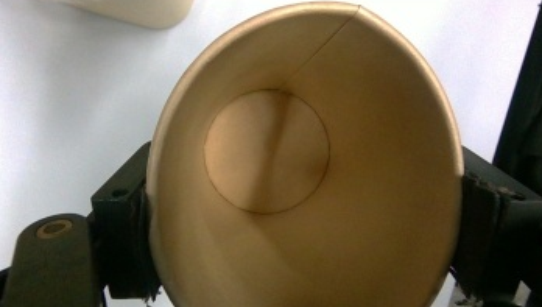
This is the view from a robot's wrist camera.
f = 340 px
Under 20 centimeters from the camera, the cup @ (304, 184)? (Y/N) Y
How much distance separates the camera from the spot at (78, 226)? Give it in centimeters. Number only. 7
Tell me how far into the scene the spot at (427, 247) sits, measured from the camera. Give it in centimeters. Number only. 7
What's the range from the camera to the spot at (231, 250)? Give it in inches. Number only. 4
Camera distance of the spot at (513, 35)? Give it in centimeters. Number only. 28
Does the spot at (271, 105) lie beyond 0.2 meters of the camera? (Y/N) N
